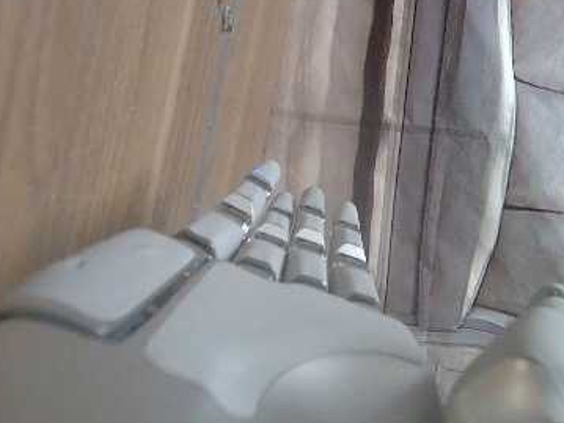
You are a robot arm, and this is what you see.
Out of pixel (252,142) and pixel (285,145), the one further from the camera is pixel (285,145).
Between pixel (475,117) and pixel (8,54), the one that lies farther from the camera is pixel (475,117).
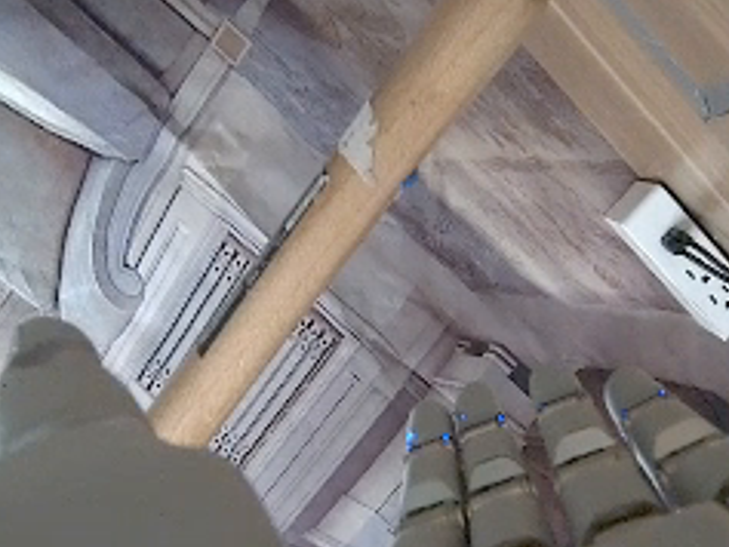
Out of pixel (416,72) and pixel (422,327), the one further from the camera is pixel (422,327).
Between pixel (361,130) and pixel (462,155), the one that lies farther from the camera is pixel (462,155).
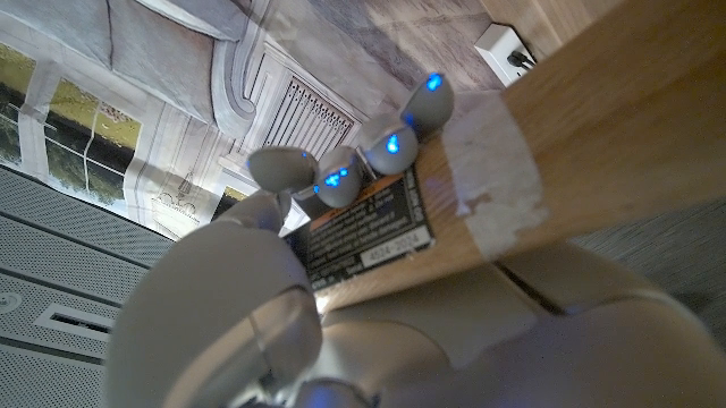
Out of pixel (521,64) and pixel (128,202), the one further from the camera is pixel (128,202).
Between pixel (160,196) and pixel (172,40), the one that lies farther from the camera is pixel (160,196).
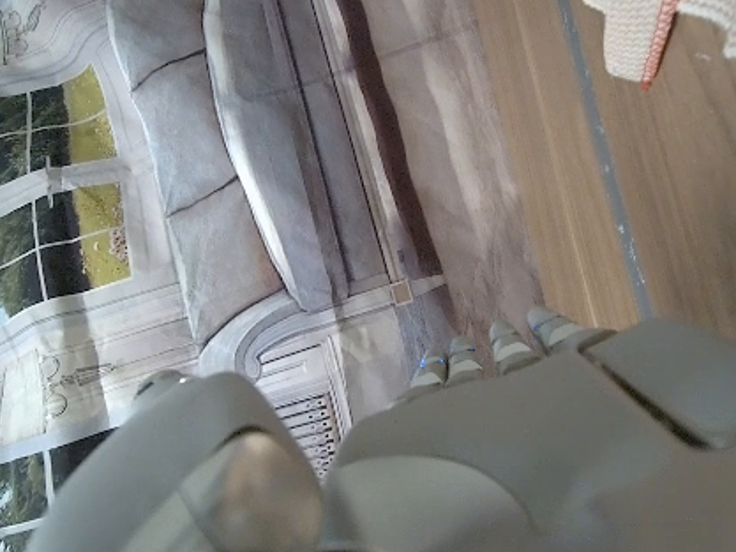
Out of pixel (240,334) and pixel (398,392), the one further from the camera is pixel (240,334).
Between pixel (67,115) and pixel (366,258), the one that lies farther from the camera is pixel (67,115).
